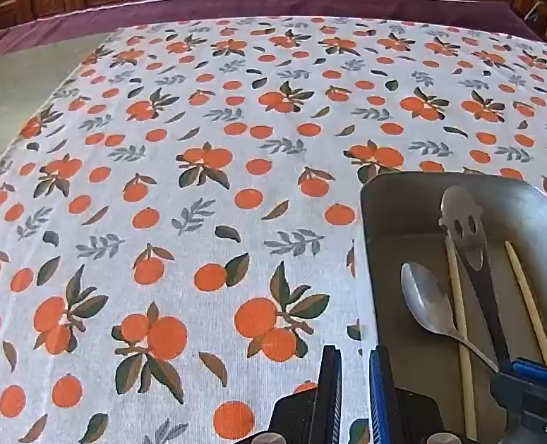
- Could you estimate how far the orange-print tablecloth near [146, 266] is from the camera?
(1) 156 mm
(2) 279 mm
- 2
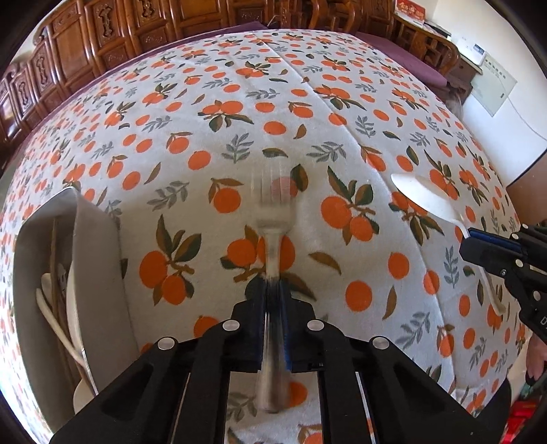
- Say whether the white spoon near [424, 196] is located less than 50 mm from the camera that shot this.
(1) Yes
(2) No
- 2
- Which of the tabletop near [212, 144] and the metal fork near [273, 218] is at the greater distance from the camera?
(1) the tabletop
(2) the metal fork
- 1
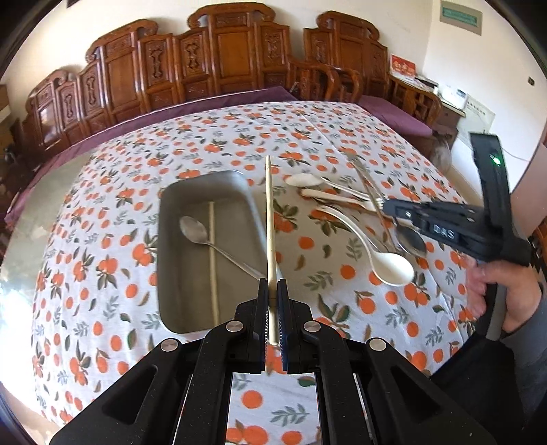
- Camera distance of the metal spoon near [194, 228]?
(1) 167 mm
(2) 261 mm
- 2
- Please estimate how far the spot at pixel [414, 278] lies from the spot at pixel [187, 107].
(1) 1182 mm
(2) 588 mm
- 1
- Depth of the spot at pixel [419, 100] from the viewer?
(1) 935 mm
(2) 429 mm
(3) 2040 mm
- 1
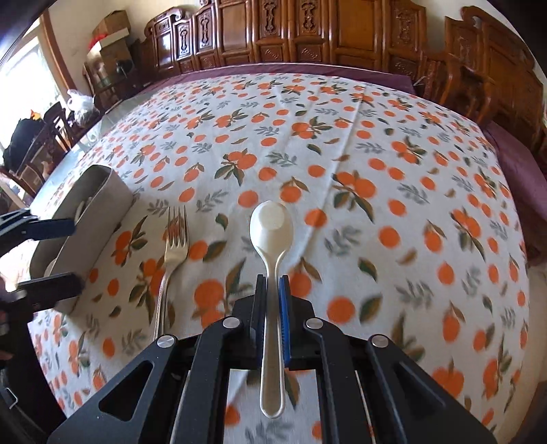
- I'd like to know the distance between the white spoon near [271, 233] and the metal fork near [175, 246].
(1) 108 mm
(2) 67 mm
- 1
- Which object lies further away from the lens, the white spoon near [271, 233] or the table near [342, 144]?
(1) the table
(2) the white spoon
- 1
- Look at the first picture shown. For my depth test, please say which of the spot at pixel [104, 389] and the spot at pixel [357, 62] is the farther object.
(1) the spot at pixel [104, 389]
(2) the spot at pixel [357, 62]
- 2
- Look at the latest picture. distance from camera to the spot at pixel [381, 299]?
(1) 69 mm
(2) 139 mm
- 2
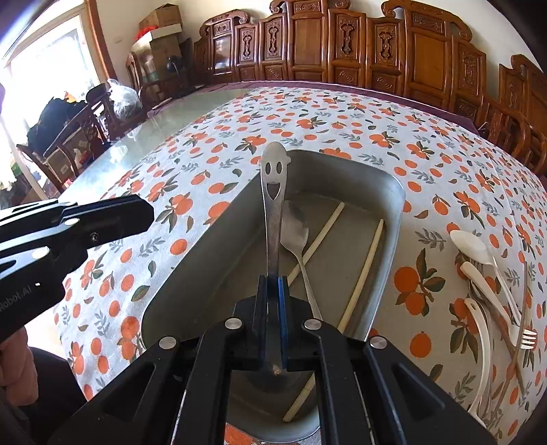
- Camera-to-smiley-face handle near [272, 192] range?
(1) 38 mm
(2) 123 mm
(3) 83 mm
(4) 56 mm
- 2
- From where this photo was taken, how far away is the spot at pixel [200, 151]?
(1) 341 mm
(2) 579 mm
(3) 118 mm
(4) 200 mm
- 1
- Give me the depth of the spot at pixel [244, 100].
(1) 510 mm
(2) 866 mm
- 1
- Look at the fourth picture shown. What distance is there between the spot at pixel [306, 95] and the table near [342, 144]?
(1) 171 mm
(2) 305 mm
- 1
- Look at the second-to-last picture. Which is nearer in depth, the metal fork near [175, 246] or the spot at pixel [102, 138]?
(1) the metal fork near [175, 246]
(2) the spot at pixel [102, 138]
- 1
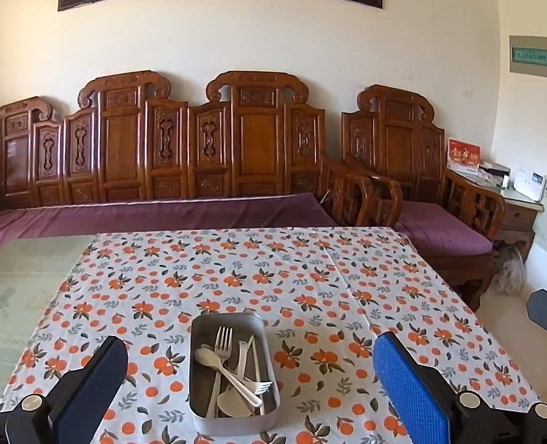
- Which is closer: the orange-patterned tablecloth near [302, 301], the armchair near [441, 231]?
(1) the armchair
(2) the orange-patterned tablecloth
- 2
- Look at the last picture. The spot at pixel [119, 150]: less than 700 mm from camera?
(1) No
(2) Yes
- 1
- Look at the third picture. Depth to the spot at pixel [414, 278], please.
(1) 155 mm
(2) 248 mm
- 2
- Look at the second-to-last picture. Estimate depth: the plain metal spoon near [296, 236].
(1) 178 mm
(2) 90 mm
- 1
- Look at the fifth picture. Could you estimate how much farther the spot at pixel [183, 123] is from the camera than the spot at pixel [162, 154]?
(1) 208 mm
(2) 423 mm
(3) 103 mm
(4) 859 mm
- 3
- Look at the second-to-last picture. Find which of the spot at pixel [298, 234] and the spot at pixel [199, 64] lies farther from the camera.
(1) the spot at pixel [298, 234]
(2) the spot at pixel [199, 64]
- 2
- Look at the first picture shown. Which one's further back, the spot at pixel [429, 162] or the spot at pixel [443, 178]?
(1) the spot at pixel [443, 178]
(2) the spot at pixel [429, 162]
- 2
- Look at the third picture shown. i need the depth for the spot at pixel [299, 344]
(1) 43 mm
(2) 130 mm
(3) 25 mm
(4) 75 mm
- 4
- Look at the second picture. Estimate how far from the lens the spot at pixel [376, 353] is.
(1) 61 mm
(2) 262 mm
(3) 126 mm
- 1
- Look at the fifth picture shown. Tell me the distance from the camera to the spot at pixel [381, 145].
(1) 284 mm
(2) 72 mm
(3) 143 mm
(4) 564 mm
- 1
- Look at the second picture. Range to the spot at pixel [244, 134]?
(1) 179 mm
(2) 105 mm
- 1
